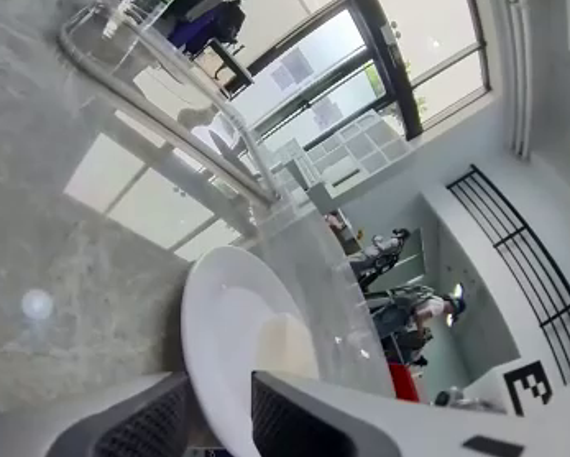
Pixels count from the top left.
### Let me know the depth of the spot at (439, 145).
roughly 4.239 meters

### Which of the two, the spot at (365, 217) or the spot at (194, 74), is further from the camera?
the spot at (365, 217)

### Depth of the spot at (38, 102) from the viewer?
roughly 0.087 meters

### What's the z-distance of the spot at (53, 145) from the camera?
roughly 0.087 meters

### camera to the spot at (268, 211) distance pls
roughly 0.354 meters

